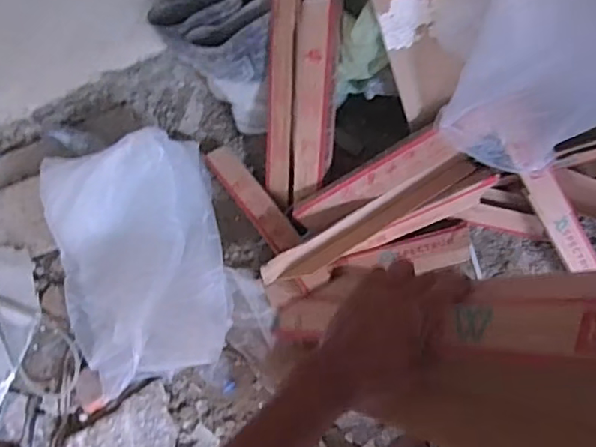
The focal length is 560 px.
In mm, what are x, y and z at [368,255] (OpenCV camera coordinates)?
(165, 73, 1255)

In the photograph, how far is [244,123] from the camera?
4.452ft

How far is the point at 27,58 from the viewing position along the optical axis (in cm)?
129.9

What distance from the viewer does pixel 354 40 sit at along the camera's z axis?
1050 mm

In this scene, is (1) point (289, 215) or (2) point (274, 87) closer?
(2) point (274, 87)

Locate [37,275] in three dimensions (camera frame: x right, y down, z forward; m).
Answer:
(-0.632, 0.131, 1.449)

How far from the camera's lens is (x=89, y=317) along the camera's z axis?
4.495 feet

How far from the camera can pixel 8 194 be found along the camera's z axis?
4.929ft

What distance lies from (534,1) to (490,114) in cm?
22.5

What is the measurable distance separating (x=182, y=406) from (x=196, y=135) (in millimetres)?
660

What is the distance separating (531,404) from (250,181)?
3.238 ft

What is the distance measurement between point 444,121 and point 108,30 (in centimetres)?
75.6

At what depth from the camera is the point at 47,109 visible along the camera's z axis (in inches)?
57.01

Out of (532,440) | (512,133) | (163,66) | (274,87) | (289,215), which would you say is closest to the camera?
(532,440)

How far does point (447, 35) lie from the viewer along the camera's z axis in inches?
40.28

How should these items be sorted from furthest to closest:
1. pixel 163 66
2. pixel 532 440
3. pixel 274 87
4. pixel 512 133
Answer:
pixel 163 66
pixel 274 87
pixel 512 133
pixel 532 440

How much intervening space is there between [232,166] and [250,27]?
1.110 ft

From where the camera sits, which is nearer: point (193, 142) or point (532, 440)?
point (532, 440)

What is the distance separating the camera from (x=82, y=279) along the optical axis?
4.515 feet

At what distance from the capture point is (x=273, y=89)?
117.8 centimetres

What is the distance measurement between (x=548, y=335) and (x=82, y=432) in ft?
4.158

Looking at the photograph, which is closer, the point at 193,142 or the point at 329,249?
the point at 329,249

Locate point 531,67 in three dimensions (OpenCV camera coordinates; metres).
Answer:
(0.398, -0.263, 0.922)
